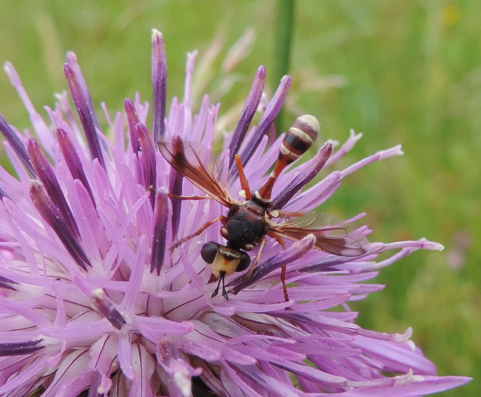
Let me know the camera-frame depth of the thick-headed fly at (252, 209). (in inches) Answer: The camera is 1.8in from the thick-headed fly at (252, 209).
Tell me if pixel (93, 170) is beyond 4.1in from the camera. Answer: no
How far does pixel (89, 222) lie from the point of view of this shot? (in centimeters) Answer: It's 4.3cm away.
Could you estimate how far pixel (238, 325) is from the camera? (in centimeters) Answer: It's 4.4cm away.
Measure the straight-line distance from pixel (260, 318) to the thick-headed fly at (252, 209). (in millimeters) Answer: Best guess: 6mm.
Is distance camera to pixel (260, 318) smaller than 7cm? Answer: yes
